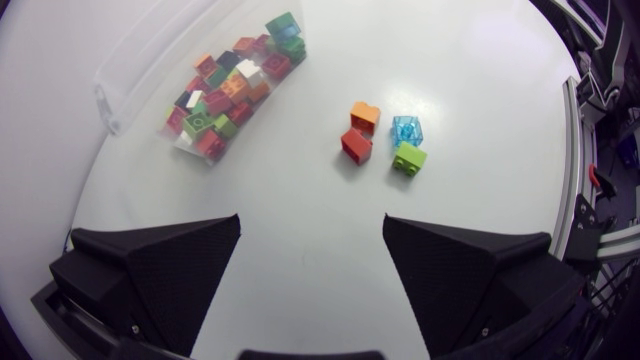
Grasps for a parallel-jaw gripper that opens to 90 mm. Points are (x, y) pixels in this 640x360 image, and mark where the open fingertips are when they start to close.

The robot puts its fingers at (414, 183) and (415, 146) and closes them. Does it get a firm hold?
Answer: Yes

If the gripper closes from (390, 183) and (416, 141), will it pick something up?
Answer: Yes

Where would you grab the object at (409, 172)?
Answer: [[396, 144], [420, 178]]

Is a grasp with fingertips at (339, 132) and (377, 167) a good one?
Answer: Yes

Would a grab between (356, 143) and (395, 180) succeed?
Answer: No

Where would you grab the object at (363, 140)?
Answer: [[340, 132], [376, 167]]

